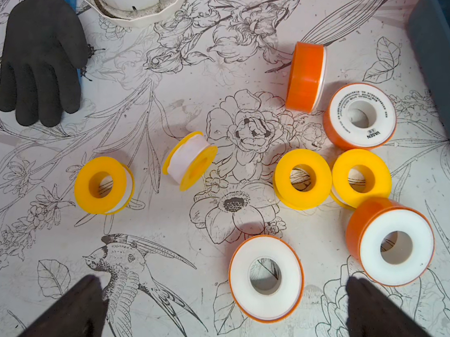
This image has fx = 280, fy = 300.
- Scanning the photo from the right edge inward, does the sealing tape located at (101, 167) show up later than the printed roll located at (382, 217)?
- Yes.
- Suppose I mirror this picture across its horizontal axis. Would the sealing tape then appear on the left or right?
- Left.
- If a detector's box for the orange roll located at (308, 62) landed squarely on the printed roll located at (382, 217), is the box displaced to the right or left of where it belongs?
- Right.
- If you index the photo as a matrix with rows counted from the top, does the printed roll located at (382, 217) sit in a later row than the orange roll located at (308, 62)?
- Yes.
- Suppose the image is rotated 180 degrees. Which of the orange roll located at (308, 62) or the printed roll located at (382, 217) would end up nearer the top edge?
- The printed roll.
